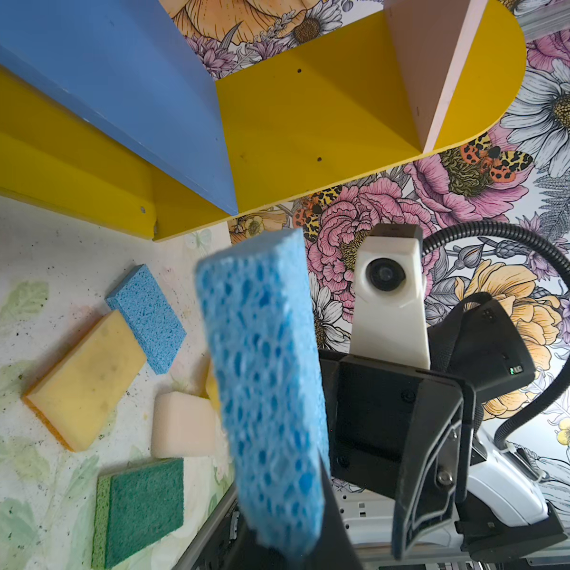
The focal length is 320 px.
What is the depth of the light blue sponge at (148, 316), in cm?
42.9
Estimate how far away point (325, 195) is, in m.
0.836
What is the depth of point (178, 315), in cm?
51.3
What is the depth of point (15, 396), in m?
0.263
